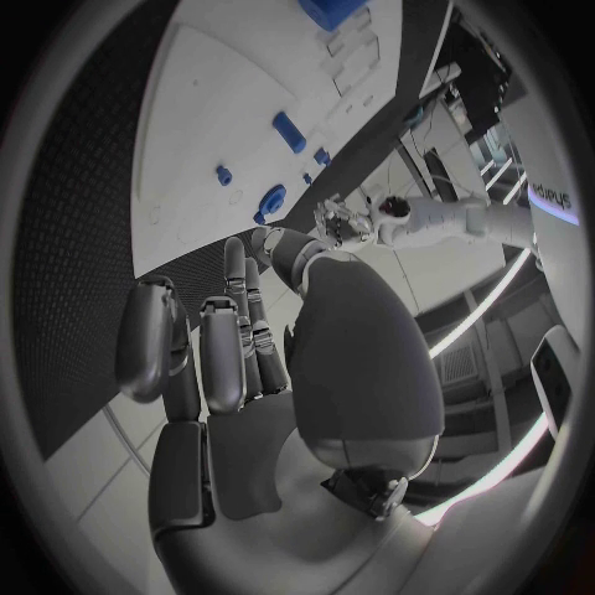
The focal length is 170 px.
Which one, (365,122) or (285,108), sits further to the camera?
(365,122)

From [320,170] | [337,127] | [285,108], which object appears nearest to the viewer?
[285,108]

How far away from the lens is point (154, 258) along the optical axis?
17.9 centimetres

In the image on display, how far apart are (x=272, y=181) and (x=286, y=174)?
0.111ft

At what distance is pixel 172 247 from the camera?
19.9 cm

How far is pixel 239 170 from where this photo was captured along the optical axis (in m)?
0.187

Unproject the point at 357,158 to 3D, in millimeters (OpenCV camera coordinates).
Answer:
(242, -413, 514)

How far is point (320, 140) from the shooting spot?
0.799ft

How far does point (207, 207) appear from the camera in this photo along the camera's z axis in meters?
0.198

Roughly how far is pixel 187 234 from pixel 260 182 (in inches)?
5.19

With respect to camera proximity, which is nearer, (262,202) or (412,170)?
(262,202)

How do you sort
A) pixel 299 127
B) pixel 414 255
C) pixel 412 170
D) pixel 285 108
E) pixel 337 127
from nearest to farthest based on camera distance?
1. pixel 285 108
2. pixel 299 127
3. pixel 337 127
4. pixel 412 170
5. pixel 414 255

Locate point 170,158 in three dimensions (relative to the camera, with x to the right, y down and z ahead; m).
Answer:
(-0.103, -0.094, 0.101)

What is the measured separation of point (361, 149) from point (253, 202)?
430mm

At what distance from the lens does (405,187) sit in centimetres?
111.8

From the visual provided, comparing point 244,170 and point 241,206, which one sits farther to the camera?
point 241,206

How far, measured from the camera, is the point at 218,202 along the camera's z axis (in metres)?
0.209

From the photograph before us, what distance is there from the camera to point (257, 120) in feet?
0.444

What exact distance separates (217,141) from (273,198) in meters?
0.181

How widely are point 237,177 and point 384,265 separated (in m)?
1.583

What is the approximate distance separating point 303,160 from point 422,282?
5.090 feet

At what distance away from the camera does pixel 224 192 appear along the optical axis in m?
0.203

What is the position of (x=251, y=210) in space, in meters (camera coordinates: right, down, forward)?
(-0.079, -0.133, 0.298)
